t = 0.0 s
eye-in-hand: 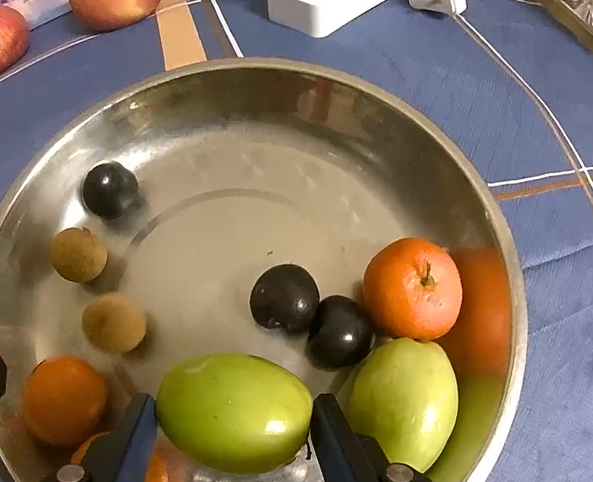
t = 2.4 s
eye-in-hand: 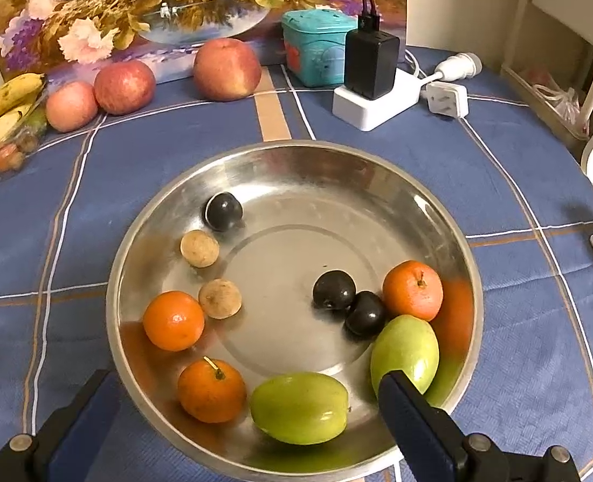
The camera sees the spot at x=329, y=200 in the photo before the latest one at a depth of 17 cm.
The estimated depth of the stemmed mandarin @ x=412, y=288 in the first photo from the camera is 12 cm.
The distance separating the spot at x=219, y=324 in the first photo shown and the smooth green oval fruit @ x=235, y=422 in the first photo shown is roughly 6 cm.
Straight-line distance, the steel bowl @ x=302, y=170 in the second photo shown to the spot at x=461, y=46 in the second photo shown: 48 cm.
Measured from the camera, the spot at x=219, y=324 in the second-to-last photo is 15 cm away.
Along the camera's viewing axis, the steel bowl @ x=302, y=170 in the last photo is 26 cm out.
